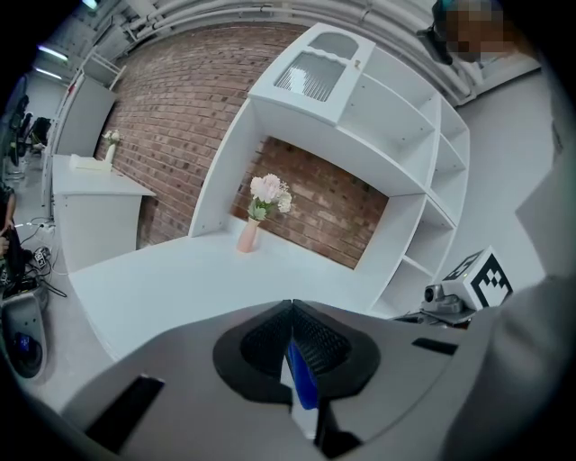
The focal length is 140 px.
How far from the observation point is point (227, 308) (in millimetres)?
232

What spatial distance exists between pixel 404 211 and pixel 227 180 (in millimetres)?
715

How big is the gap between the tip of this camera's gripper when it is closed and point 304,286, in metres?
0.380

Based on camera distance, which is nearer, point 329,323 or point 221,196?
point 329,323

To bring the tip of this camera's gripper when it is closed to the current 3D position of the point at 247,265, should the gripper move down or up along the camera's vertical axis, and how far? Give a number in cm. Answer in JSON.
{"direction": "down", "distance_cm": 5.6}

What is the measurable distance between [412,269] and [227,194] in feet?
3.145

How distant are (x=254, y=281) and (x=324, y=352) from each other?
32.7 cm

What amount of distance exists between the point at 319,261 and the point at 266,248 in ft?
0.862

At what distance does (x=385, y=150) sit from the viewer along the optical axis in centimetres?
56.7

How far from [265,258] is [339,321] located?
1.589 feet

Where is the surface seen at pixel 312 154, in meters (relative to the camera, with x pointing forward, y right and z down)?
(0.642, 0.114, -0.398)

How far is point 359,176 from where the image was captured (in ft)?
1.895

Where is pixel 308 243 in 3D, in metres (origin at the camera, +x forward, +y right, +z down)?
(0.718, 0.094, 0.062)

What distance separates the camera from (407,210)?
44.8 cm

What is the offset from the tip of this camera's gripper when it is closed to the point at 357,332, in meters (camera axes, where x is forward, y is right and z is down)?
(-0.052, 0.027, 0.000)

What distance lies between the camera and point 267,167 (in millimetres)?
654

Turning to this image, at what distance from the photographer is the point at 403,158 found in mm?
523

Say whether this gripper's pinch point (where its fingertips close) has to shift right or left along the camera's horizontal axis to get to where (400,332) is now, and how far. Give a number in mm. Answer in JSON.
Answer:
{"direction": "right", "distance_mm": 46}

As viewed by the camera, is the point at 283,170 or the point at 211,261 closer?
the point at 211,261

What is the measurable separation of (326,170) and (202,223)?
613 millimetres

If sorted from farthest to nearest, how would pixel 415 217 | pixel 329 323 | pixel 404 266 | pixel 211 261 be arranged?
pixel 404 266 > pixel 415 217 > pixel 211 261 > pixel 329 323

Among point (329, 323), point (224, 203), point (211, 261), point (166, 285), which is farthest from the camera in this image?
point (224, 203)

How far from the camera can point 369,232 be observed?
2.328 feet

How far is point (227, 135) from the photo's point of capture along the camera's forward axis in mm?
350

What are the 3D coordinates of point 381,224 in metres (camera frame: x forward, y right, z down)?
(0.588, 0.436, -0.035)

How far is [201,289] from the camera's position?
0.241 metres
